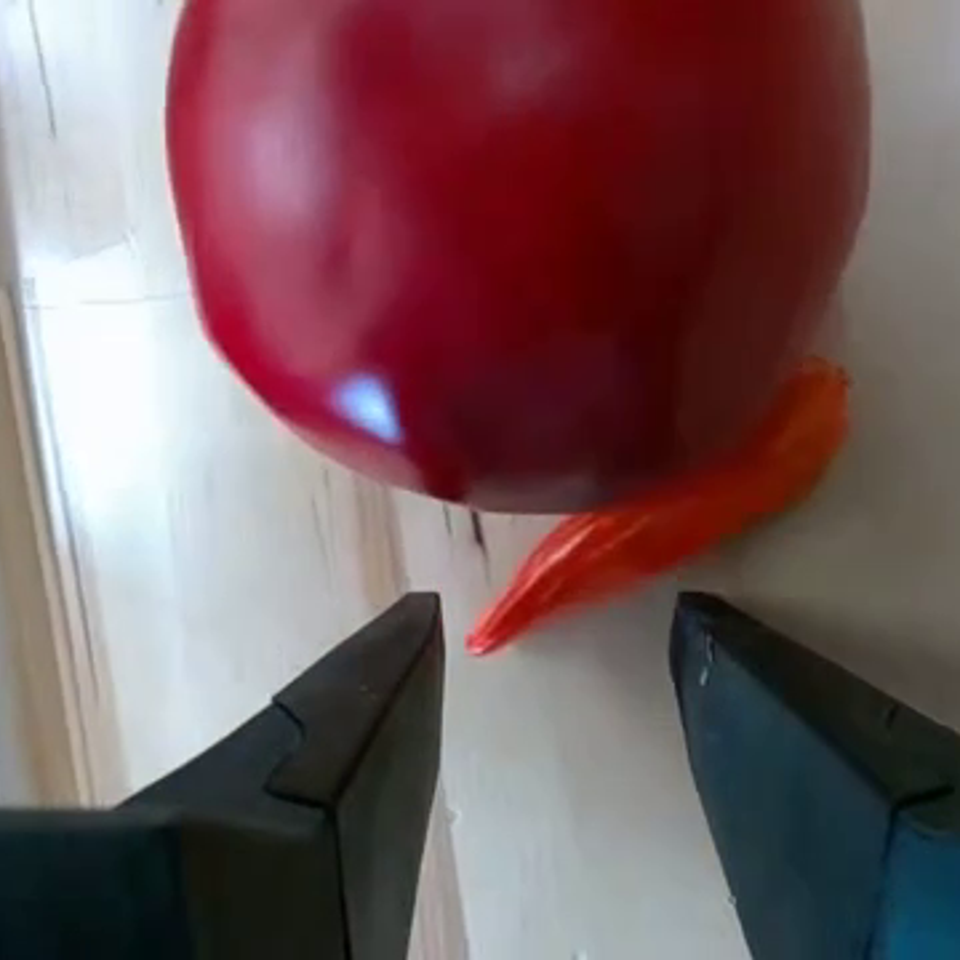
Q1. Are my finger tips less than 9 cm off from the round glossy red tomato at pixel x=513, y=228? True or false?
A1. True.

